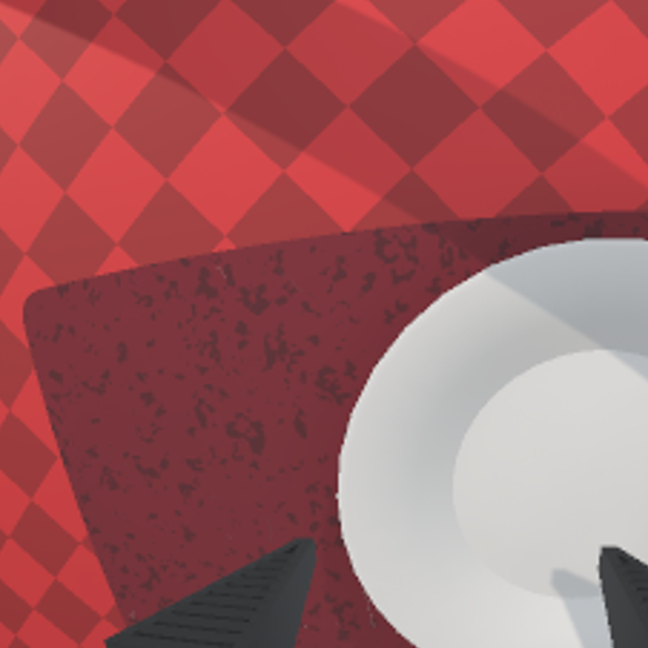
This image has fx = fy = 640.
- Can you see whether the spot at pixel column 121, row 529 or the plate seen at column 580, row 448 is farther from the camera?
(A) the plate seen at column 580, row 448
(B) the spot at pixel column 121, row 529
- (B)
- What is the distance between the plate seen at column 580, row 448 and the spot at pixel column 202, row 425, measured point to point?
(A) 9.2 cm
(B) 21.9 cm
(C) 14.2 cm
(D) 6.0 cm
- (C)
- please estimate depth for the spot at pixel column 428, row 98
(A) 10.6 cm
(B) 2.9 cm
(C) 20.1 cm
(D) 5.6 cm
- (C)
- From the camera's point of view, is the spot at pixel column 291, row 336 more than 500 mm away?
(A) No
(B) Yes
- (A)
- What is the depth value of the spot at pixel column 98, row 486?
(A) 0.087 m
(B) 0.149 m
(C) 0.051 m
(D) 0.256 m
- (D)
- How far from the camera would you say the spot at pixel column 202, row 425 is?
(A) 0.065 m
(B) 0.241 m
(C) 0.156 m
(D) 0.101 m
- (B)
